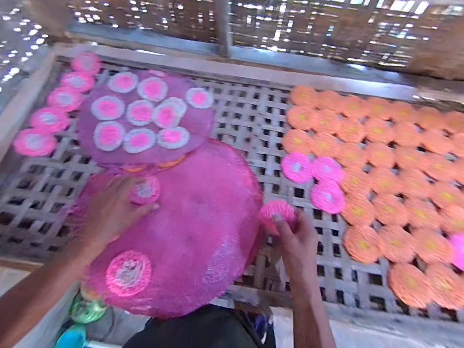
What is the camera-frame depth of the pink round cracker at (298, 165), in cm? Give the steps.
Edge pixels: (281, 167), (312, 167)
Actual span across the line of sight: about 8.0 cm
Span in pixels = 312 - 281 = 31 px
Focal length: about 210 px
Distance from the camera = focal length * actual span / span in pixels = 210 * 8.0 / 31 = 54.2 cm
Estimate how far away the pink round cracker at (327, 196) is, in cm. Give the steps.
Edge pixels: (310, 197), (344, 197)
Actual span across the line of sight: about 8.2 cm
Span in pixels = 344 - 310 = 34 px
Distance from the camera = focal length * actual span / span in pixels = 210 * 8.2 / 34 = 50.6 cm
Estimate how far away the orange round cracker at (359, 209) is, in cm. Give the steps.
Edge pixels: (340, 213), (375, 213)
Actual span across the line of sight: about 8.2 cm
Span in pixels = 375 - 340 = 35 px
Distance from the camera = focal length * actual span / span in pixels = 210 * 8.2 / 35 = 49.2 cm
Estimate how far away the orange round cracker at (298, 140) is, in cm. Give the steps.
Edge pixels: (281, 141), (311, 141)
Actual span across the line of sight: about 8.1 cm
Span in pixels = 311 - 281 = 30 px
Distance from the camera = focal length * actual span / span in pixels = 210 * 8.1 / 30 = 56.7 cm
